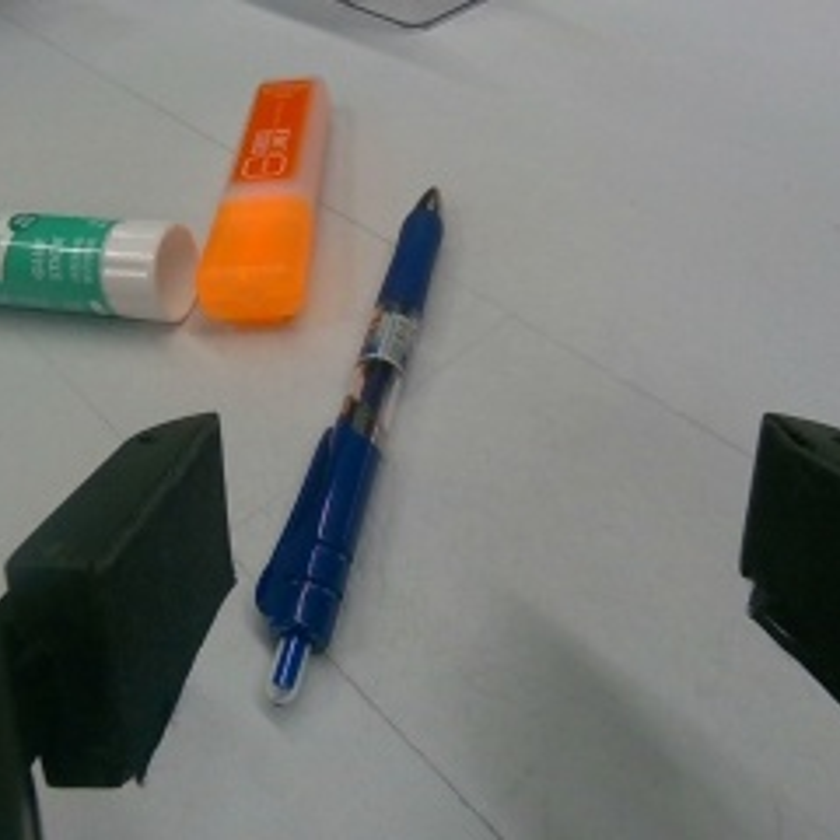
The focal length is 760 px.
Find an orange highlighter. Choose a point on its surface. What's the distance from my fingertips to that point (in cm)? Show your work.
Where the fingertips would meet: at (478, 463), depth ≈ 11.2 cm
Orange highlighter: at (257, 250), depth ≈ 19.1 cm
Ahead = object depth − fingertip depth = 19.1 − 11.2 = 7.9 cm
Right of the fingertips ≈ -4.9 cm
Down from the fingertips ≈ -4.9 cm
Total distance = √(ahead² + right² + down²) = √(7.9² + (-4.9)² + (-4.9)²) = 10.5 cm
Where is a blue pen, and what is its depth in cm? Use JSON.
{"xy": [299, 589], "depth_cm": 13.9}
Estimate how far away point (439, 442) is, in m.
0.171
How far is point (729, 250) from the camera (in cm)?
20.7
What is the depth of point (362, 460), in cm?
15.9
